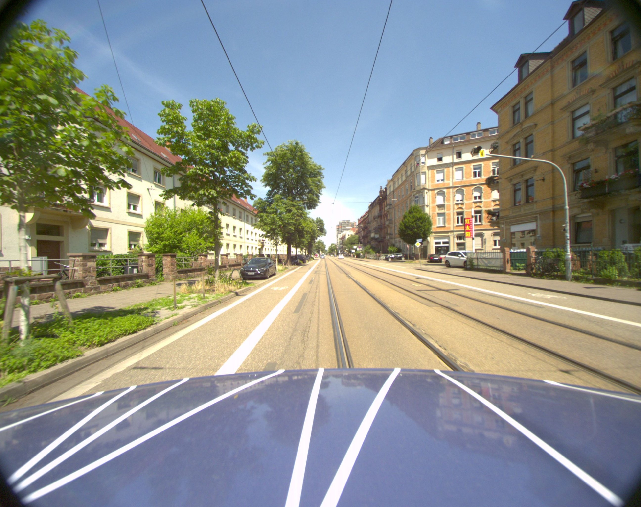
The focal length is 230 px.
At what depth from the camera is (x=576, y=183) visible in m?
16.3

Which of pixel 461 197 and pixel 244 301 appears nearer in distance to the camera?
pixel 244 301

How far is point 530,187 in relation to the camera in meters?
21.3

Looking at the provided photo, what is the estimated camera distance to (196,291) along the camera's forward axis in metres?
9.43

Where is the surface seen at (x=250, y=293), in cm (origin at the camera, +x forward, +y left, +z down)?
(1055, 334, 174)

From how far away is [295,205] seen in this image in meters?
26.2

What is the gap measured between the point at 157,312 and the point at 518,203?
27298mm

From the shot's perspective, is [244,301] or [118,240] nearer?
[244,301]

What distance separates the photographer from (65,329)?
446cm

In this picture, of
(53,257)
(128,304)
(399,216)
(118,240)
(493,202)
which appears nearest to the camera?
(128,304)

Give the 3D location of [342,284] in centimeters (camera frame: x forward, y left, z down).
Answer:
(1304, -122, 165)

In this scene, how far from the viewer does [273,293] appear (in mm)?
10100

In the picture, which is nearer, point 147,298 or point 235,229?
point 147,298

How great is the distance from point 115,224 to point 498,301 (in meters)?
22.6

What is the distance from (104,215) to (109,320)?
45.0ft

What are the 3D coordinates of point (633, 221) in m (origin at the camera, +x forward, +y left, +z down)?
(13.68, -18.94, -2.12)

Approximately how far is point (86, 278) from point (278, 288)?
7219mm

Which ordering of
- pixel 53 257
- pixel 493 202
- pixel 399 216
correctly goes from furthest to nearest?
pixel 399 216 → pixel 493 202 → pixel 53 257

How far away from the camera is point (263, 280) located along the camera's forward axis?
50.0 feet

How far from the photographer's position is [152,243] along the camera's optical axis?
18919 mm

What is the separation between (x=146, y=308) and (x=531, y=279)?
17.6 metres

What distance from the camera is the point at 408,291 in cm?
1047

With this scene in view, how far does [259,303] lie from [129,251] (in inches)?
603
